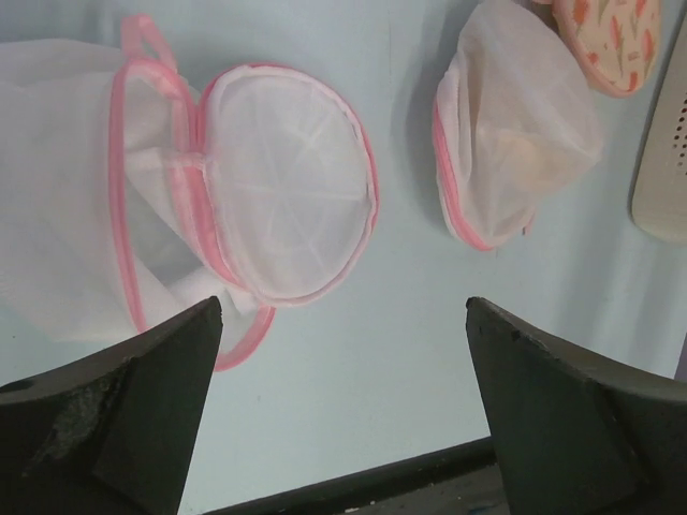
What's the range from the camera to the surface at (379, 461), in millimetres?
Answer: roughly 420 millimetres
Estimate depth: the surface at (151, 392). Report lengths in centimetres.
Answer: roughly 9.6 centimetres
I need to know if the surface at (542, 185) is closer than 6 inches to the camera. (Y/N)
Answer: N
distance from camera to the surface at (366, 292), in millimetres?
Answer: roughly 367 millimetres
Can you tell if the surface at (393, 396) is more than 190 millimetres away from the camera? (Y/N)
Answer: Y
